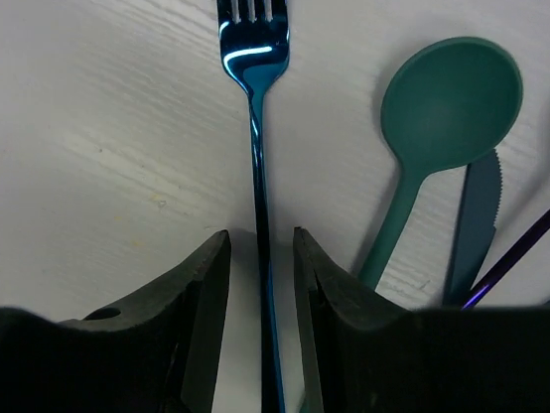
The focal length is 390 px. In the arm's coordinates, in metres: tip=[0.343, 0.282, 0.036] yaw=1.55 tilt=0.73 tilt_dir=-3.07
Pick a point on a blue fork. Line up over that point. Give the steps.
Blue fork: pixel (254, 43)
Going straight down, the gripper lands at: (261, 237)
Gap right in the image ≈ 0.000 m
Gap up in the image ≈ 0.070 m
Image right, in the arm's axes = (cos(yaw), sin(yaw)) = (cos(1.55), sin(1.55)) = (0.021, 1.000)
Image up, in the arm's axes = (-sin(yaw), cos(yaw)) = (-1.000, 0.021)
Move = gap right × image right + gap up × image up = 0.000 × (0.021, 1.000) + 0.070 × (-1.000, 0.021) = (-0.070, 0.001) m
Target = tip + move = (0.343, 0.282) + (-0.070, 0.001) = (0.273, 0.283) m
Length of the move = √((-0.070)² + 0.001²) = 0.070 m
Already lined up (within 0.02 m)? 0.070 ≥ 0.02, so no
